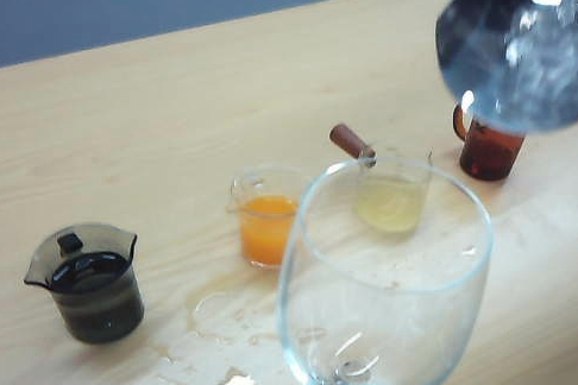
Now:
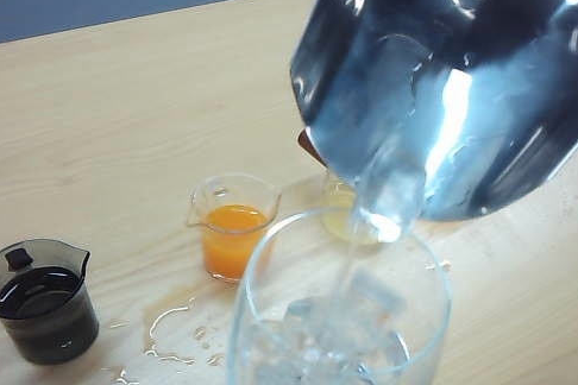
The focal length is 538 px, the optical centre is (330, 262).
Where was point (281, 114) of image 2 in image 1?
[312, 116]
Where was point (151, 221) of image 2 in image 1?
[191, 214]
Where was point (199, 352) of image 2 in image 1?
[239, 332]
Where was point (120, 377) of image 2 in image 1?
[165, 355]
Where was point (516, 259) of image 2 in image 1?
[548, 246]
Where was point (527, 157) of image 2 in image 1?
moved
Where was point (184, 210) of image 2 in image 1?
[223, 203]
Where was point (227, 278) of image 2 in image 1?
[265, 265]
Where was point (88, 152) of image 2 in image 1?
[131, 153]
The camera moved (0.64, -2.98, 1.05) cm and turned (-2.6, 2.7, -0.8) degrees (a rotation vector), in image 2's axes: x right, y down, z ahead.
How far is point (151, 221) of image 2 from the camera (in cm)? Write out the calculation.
Match in image 1: (191, 214)
Lens distortion: small
Corrected for the turn = (191, 214) rotated by (2.6, -2.7, 0.8) degrees = (164, 186)
Disparity in y = 186 - 221 = -35 px
Pixels from centre = 186 - 262 = -76 px
Depth = (focal length * move down - pixels from centre * move ahead) / disparity = (538 * (-2.98) - (-76) * 1.05) / (-35) = (-1603.24 - (-79.8)) / (-35) = -1523.44 / (-35) = 43.5 cm
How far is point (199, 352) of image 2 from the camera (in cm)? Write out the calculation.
Match in image 1: (239, 332)
Lens distortion: small
Corrected for the turn = (239, 332) rotated by (2.6, -2.7, 0.8) degrees = (212, 306)
Disparity in y = 306 - 352 = -46 px
Pixels from centre = 306 - 262 = 44 px
Depth = (focal length * move down - pixels from centre * move ahead) / disparity = (538 * (-2.98) - 44 * 1.05) / (-46) = (-1603.24 - 46.2) / (-46) = -1649.44 / (-46) = 35.9 cm
